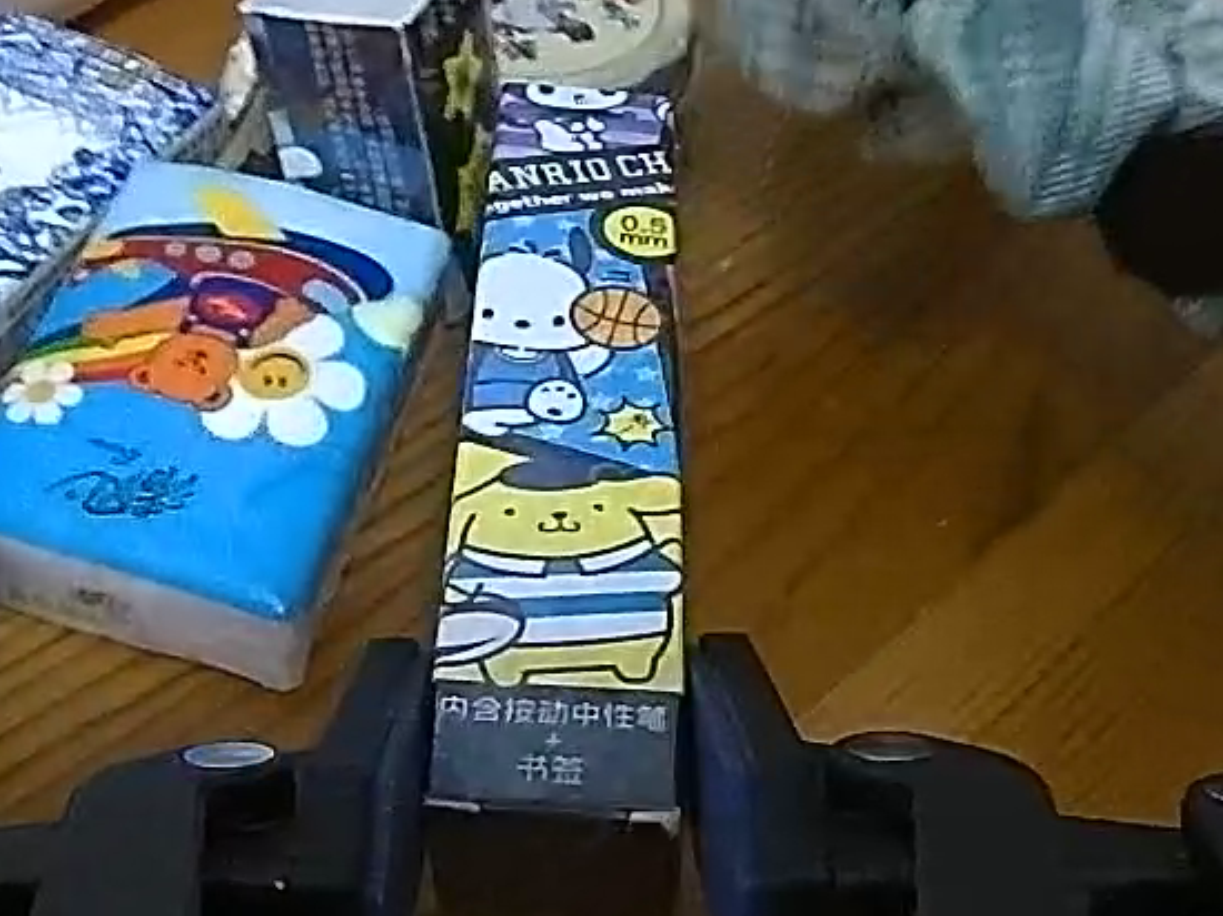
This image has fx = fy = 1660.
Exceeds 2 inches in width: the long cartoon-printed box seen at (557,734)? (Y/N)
N.
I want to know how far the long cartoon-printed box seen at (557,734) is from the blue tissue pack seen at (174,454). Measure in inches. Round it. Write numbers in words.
Three inches.
